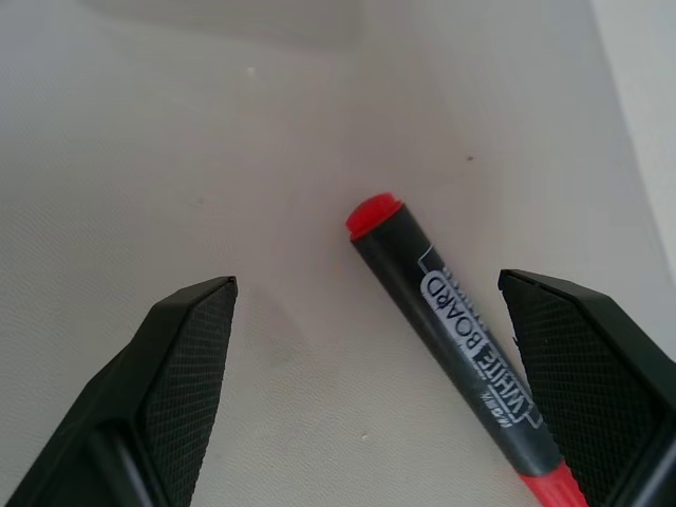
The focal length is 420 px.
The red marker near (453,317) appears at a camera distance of 12 cm.
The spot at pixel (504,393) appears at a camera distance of 12 cm.
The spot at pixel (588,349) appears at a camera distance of 7 cm.
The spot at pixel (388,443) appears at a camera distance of 12 cm.
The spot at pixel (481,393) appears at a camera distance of 12 cm.
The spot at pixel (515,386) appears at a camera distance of 12 cm.
